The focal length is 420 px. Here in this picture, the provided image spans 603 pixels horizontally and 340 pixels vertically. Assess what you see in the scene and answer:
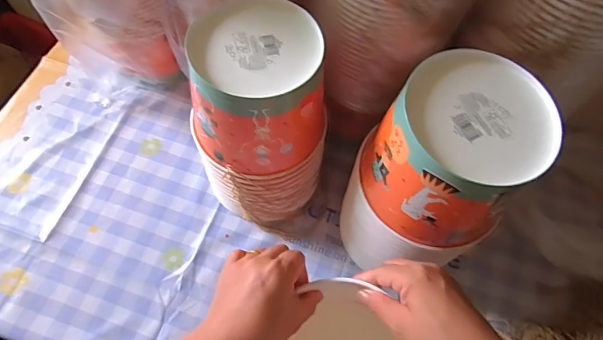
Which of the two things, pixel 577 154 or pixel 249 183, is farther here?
pixel 577 154

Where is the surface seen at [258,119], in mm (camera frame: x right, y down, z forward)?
(-41, -48, 400)

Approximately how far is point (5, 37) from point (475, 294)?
3.996ft

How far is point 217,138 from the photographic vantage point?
44.7cm

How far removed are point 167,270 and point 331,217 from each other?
244mm

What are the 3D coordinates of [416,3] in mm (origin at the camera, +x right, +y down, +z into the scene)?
(108, -156, 380)

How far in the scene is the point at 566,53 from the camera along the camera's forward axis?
0.374 metres

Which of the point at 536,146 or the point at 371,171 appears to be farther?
the point at 371,171

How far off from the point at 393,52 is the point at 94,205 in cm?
49.0

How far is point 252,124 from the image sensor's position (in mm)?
406

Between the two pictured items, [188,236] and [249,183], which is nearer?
[249,183]

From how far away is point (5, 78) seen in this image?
99.0cm

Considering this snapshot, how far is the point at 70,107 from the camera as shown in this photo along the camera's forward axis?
2.358 feet

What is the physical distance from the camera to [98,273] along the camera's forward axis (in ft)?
1.959

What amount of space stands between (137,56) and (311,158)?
1.057ft

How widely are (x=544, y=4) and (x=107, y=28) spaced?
54.7 cm

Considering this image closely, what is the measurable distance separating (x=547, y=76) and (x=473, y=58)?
0.302ft

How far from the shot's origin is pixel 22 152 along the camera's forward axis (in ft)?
2.224

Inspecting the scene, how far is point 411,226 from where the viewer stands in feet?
1.342

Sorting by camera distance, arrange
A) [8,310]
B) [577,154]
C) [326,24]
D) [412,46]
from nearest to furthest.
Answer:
[412,46]
[326,24]
[8,310]
[577,154]

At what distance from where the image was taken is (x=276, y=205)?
57.6 centimetres

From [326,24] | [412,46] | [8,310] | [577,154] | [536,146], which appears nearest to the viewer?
[536,146]

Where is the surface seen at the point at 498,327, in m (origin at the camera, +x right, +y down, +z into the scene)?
(0.272, 0.216, 0.577)
